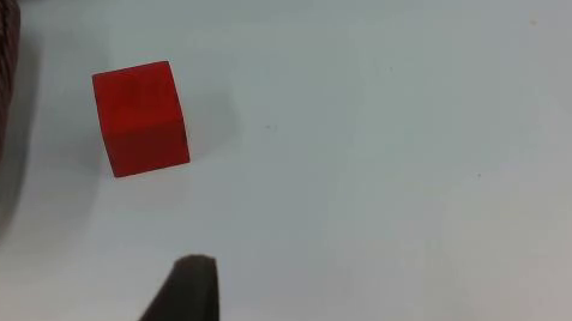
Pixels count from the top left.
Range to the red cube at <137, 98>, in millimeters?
It's about 442 mm away.

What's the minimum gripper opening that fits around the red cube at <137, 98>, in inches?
The red cube at <137, 98>: about 1.8 in.

